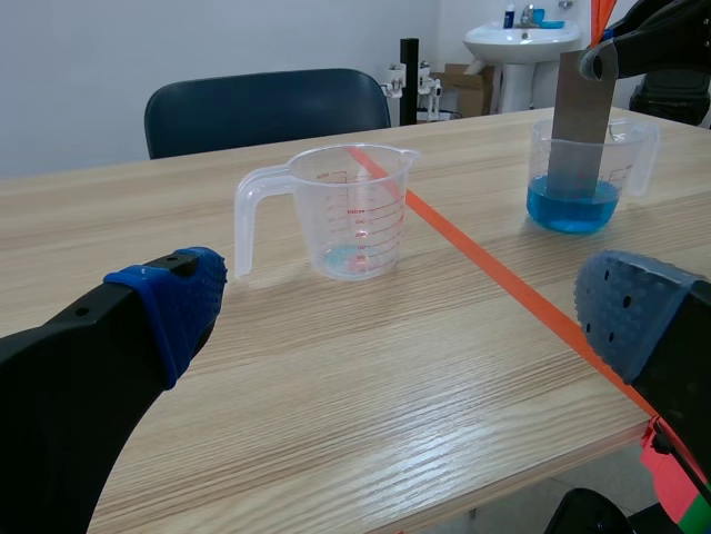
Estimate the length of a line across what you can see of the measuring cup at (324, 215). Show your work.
Actual span ≈ 10.3 cm
Edges: (323, 273), (327, 146)
Span in the image = √((327 - 323)² + (273 - 146)²) = 127 px
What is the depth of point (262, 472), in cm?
20.5
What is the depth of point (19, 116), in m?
1.687
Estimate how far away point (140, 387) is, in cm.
8.3
